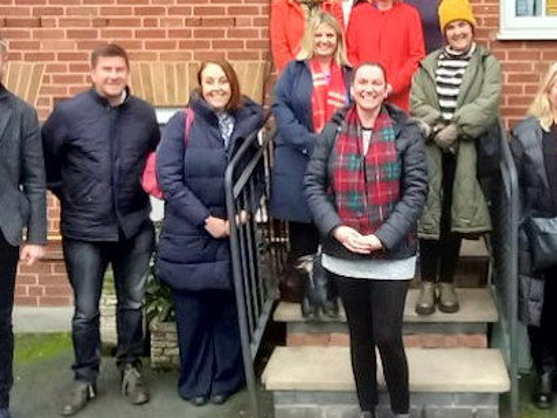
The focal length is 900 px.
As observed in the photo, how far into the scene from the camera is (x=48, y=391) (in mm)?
5045

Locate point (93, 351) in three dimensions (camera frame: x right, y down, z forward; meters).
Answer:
(-0.97, 0.75, 4.79)

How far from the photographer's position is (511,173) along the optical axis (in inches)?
165

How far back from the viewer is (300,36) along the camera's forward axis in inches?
199

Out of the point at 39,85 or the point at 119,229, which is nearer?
the point at 119,229

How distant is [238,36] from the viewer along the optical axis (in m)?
5.95

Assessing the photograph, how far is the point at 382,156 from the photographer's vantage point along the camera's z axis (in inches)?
152

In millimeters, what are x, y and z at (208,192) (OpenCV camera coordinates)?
(-349, -83, 4532)

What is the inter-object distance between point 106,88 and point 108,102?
0.10 meters

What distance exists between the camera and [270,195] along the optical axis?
16.0ft

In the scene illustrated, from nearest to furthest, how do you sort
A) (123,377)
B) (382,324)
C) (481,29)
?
(382,324)
(123,377)
(481,29)

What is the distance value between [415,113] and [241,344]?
151 centimetres

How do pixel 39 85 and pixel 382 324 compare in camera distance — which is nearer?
pixel 382 324

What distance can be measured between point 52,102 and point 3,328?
7.25 feet

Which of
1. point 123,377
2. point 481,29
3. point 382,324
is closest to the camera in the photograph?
point 382,324

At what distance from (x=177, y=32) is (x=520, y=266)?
9.31 feet

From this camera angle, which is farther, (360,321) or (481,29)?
(481,29)

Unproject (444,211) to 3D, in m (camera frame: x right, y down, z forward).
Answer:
(0.86, 0.01, 4.64)

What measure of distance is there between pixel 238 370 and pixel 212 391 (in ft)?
0.58

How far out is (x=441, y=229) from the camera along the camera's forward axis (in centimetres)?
468

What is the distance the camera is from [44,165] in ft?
14.4

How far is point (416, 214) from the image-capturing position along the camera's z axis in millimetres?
3850

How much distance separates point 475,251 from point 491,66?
51.2 inches
